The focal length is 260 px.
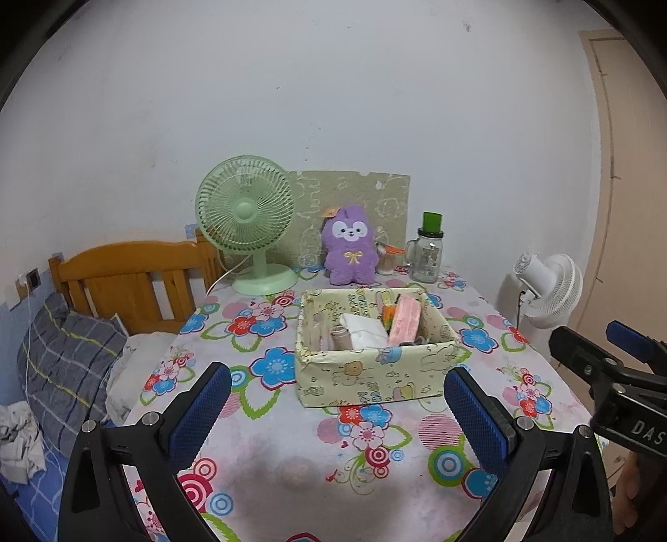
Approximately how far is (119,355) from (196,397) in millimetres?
874

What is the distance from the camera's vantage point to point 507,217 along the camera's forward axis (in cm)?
75.0

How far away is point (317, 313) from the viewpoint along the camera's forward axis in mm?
410

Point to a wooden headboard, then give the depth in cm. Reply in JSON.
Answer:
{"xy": [125, 279], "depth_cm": 69.3}

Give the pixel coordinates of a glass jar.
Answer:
(427, 254)

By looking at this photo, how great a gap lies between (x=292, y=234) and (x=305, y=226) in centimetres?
4.7

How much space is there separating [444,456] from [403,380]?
110 mm

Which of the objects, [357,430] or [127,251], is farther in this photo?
[127,251]

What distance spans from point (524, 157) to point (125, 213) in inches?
55.79

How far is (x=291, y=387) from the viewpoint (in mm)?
343

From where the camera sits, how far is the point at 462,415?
0.09 metres

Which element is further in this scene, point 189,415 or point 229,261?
point 229,261

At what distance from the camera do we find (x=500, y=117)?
0.59 meters

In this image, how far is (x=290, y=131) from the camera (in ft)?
1.97

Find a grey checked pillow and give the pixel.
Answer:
[67,367]

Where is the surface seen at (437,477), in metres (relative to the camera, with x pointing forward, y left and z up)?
(0.210, -0.111, -0.203)

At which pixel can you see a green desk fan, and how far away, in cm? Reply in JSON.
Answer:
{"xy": [246, 217], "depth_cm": 47.3}

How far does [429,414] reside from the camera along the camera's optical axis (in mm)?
295

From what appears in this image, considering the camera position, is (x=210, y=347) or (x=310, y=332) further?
(x=210, y=347)

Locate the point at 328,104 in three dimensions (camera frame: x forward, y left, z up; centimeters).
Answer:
(57.1, 2.0, 51.8)

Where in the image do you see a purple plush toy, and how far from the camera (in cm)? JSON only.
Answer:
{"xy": [350, 250], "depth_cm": 63.7}

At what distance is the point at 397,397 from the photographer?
1.007ft

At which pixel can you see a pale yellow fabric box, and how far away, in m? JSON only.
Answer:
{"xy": [371, 375], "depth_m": 0.283}
